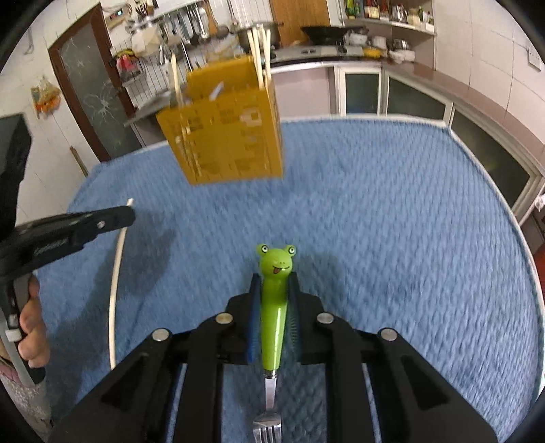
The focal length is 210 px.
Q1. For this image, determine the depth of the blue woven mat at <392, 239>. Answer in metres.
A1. 0.200

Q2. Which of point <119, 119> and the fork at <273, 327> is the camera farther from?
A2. point <119, 119>

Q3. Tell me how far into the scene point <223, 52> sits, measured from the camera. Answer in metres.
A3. 1.073

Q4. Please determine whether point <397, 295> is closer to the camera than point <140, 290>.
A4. Yes

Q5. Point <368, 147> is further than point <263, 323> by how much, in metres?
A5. 0.190

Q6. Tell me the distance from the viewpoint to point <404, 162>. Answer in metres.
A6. 0.272

